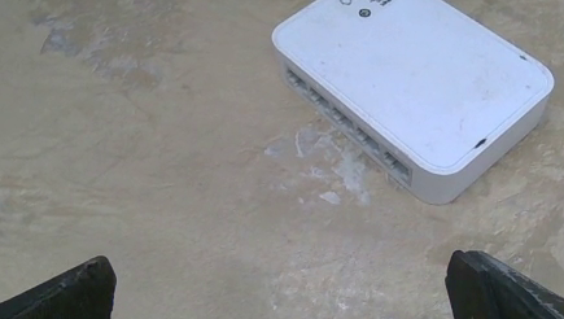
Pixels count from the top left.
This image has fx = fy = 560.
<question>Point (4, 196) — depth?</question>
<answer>It's 24.0 cm away.</answer>
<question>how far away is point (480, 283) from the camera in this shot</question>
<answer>I'd say 13.0 cm.</answer>
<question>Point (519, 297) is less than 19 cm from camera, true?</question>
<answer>Yes</answer>
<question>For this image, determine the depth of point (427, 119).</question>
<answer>Approximately 20.4 cm.</answer>
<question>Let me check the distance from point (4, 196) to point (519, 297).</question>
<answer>It's about 21.1 cm.</answer>
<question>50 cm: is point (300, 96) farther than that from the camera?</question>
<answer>No</answer>
